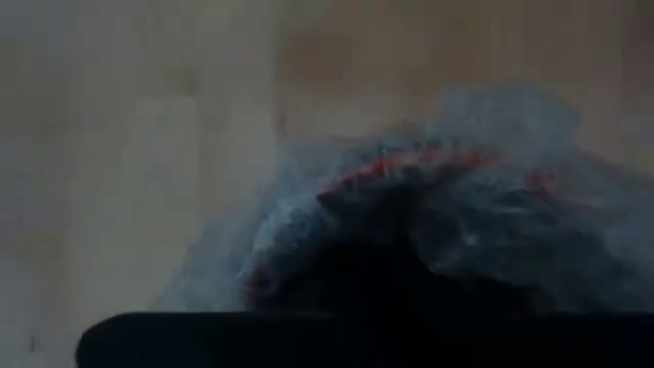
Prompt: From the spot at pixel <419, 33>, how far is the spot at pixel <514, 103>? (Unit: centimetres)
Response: about 5.6 centimetres

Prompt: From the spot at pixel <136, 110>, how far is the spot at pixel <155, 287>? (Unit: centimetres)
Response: about 9.6 centimetres

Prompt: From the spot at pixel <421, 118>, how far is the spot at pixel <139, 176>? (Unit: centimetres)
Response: about 15.1 centimetres

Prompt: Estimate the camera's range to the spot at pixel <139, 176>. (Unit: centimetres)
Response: about 17.9 centimetres

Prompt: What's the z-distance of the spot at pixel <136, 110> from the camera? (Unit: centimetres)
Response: about 17.8 centimetres

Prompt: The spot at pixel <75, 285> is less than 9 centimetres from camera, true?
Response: no

